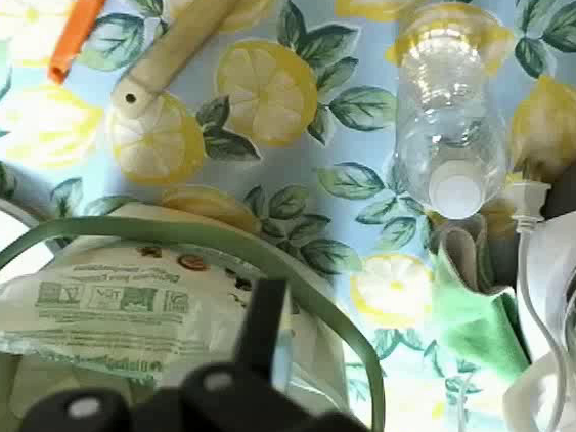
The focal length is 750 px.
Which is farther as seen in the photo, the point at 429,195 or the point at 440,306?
the point at 440,306

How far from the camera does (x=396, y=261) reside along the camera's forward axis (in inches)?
23.77

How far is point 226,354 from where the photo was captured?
408 millimetres

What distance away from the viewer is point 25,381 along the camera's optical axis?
1.473 ft

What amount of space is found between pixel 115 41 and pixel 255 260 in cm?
18.7

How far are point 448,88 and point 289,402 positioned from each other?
359 millimetres

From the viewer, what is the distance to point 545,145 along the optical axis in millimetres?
541

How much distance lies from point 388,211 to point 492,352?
14.1cm

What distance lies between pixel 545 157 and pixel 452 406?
0.828 feet

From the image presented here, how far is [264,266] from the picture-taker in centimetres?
52.7

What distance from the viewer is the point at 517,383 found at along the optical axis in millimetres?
547

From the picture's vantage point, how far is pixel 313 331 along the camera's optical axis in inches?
19.34

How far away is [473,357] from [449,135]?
0.889 ft

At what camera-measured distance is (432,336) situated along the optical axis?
633 millimetres

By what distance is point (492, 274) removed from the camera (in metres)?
0.568

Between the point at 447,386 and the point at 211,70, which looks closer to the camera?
the point at 211,70

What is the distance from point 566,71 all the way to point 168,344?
0.327m

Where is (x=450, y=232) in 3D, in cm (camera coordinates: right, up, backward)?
(12.3, -1.3, -55.5)

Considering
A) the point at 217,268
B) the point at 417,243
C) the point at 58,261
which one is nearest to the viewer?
the point at 58,261

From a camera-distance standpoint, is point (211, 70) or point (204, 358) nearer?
point (204, 358)

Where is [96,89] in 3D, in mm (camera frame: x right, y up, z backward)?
(-139, 93, -566)

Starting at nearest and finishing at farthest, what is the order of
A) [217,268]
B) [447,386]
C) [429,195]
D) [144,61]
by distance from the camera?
[429,195], [217,268], [144,61], [447,386]

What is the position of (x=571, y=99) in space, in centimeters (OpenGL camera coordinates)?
(20.4, 8.4, -52.3)
